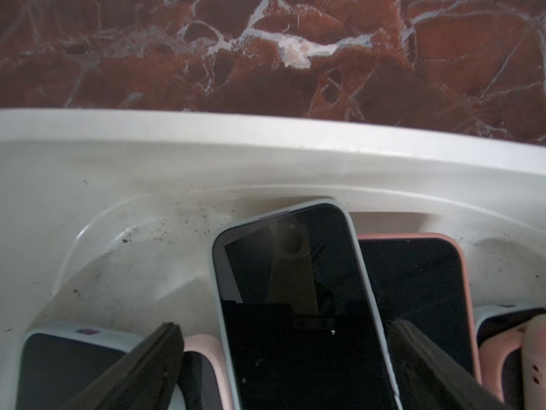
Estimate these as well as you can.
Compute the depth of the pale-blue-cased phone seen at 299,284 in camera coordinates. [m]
About 0.111 metres.
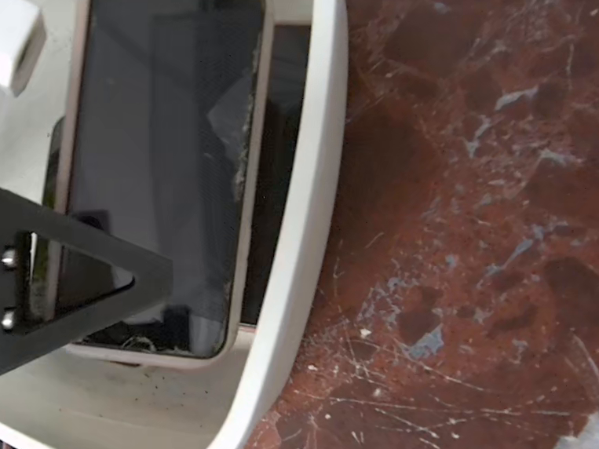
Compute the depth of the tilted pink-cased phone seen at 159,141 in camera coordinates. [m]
About 0.247 metres.
